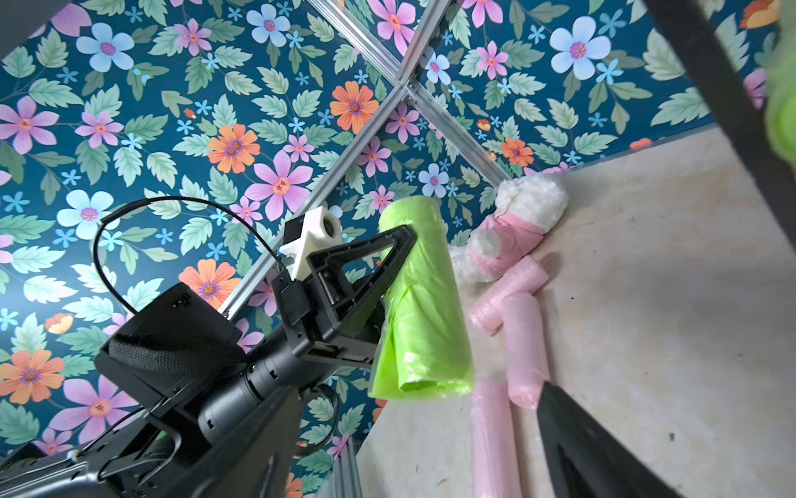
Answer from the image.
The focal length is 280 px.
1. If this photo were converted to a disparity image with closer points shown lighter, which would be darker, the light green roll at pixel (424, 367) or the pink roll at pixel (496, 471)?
the pink roll
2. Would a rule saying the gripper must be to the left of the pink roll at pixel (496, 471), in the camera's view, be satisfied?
yes
